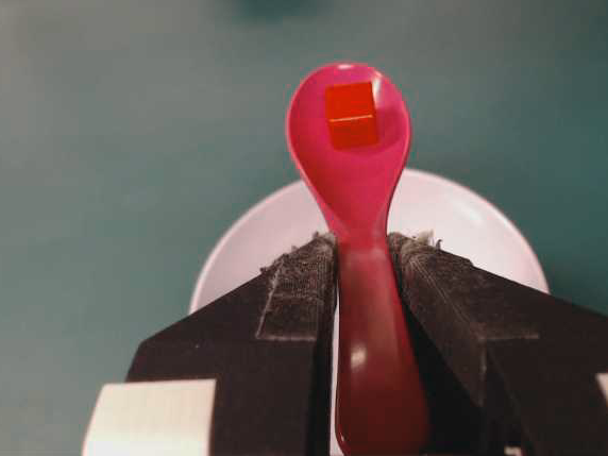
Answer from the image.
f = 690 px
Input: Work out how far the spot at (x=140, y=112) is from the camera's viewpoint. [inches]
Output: Depth: 19.3in.
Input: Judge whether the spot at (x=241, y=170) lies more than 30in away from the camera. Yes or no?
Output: no
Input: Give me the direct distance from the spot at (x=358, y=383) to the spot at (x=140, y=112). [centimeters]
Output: roughly 40.0cm
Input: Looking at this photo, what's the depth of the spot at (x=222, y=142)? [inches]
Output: 18.2in.
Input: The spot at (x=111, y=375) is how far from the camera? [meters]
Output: Depth: 0.370m.
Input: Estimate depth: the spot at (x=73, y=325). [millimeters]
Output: Depth: 391mm.
